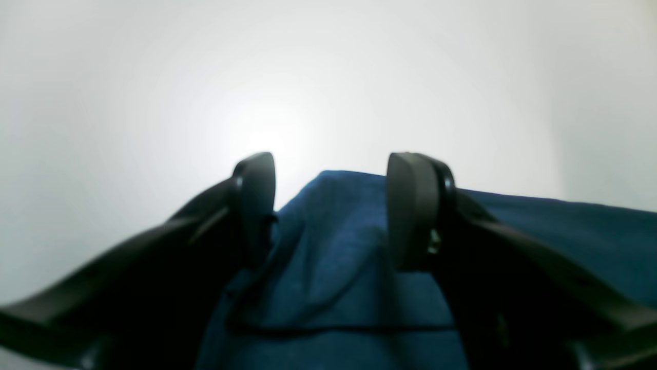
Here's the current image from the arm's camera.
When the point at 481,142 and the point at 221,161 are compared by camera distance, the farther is the point at 481,142.
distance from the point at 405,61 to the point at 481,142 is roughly 3.4 inches
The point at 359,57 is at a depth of 8.3 inches.
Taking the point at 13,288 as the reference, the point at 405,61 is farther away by 3.5 inches.
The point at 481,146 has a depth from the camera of 8.5 inches.
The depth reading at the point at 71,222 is 5.6 inches.
